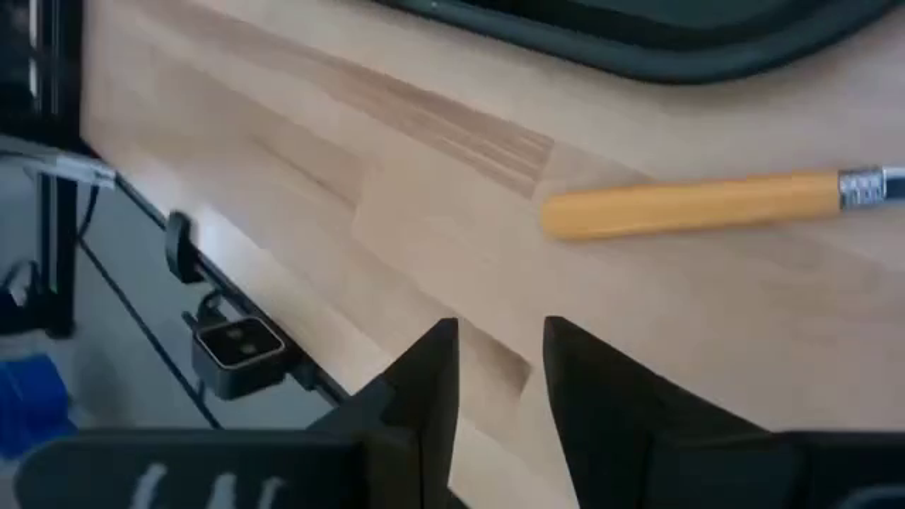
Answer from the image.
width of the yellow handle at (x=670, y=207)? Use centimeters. 1.5 cm.
